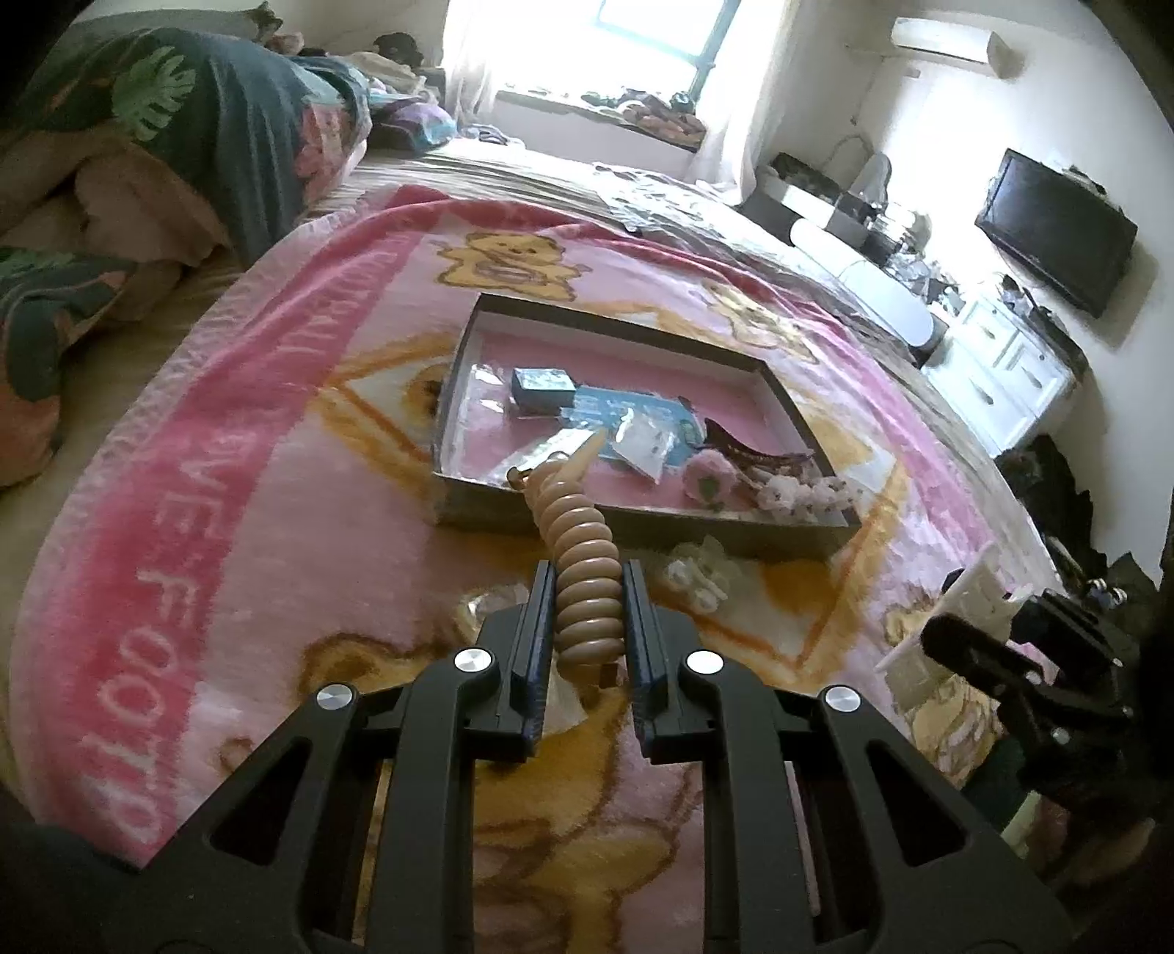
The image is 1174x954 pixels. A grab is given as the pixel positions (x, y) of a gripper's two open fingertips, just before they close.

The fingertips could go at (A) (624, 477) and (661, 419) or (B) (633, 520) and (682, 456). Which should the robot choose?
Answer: A

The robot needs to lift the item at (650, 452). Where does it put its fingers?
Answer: [[624, 479], [655, 415]]

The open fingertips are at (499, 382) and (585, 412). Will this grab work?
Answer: Yes

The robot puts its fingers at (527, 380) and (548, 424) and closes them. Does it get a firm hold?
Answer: Yes

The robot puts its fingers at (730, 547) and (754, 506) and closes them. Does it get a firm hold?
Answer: No

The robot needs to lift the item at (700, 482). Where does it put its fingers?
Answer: [[666, 468], [735, 513]]

